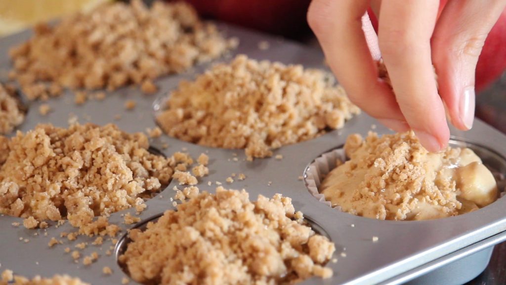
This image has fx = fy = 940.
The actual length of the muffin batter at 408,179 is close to 2.3 in.
